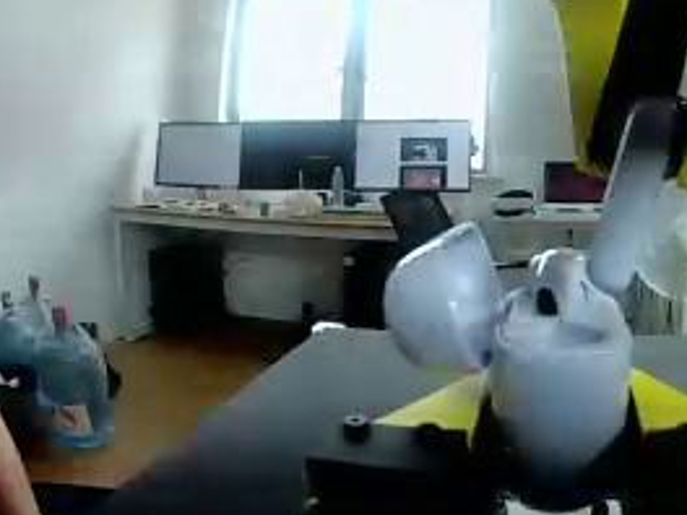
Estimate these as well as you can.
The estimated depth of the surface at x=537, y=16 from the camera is 8.0 ft.
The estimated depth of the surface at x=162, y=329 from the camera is 10.0 ft.
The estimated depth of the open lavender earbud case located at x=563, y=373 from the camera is 0.3 ft.
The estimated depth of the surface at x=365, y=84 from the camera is 9.6 ft.
